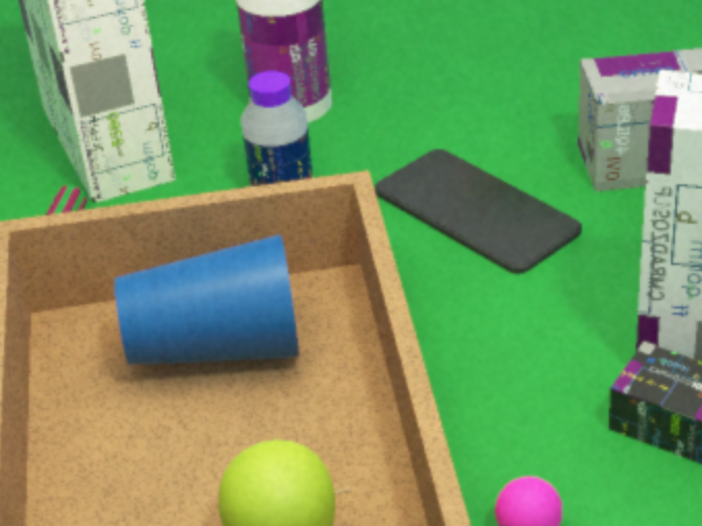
Prompt: What depth does the camera see the spot at pixel (x=680, y=373) at, in cm?
Response: Close to 92.6 centimetres.

Prompt: What depth does the camera see the ball located at (x=529, y=510) at, in cm?
Response: Close to 85.1 centimetres.

Prompt: What depth does the camera see the spot at pixel (x=342, y=38) at, in cm?
Response: Close to 136.4 centimetres.

Prompt: What depth does the camera see the spot at pixel (x=264, y=34) at, in cm?
Response: Close to 120.4 centimetres.

Prompt: What depth does the camera see the spot at pixel (x=578, y=127) at, in cm?
Response: Close to 119.0 centimetres.

Prompt: What depth does the camera see the spot at pixel (x=38, y=485) at, in cm?
Response: Close to 94.4 centimetres.

Prompt: Can you measure the spot at pixel (x=121, y=226) to the ball located at (x=529, y=510), in cm?
Response: 36.4 centimetres or so.

Prompt: From this vantage point, how far off is the spot at pixel (x=121, y=226), in cm?
Response: The camera is 104.5 centimetres from the spot at pixel (x=121, y=226).

